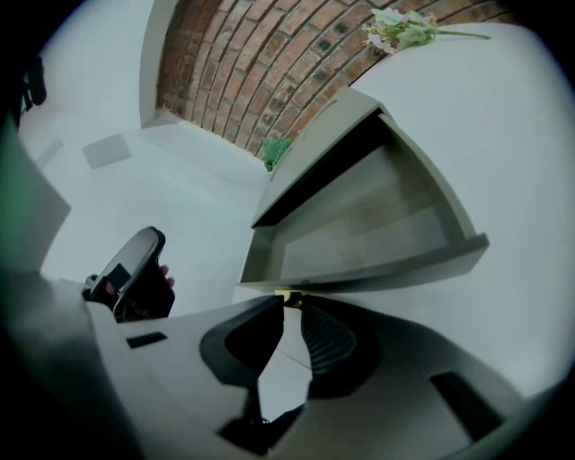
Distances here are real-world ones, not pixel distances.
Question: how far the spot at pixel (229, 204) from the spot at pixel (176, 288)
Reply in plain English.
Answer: Measured in 3D, the distance from the spot at pixel (229, 204) to the spot at pixel (176, 288) is 41.5 centimetres.

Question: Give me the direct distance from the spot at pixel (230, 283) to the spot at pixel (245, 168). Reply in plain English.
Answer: The direct distance between the spot at pixel (230, 283) and the spot at pixel (245, 168) works out to 49.1 centimetres.

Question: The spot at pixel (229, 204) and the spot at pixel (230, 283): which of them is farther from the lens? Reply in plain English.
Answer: For the spot at pixel (229, 204) versus the spot at pixel (230, 283), the deeper object is the spot at pixel (229, 204).

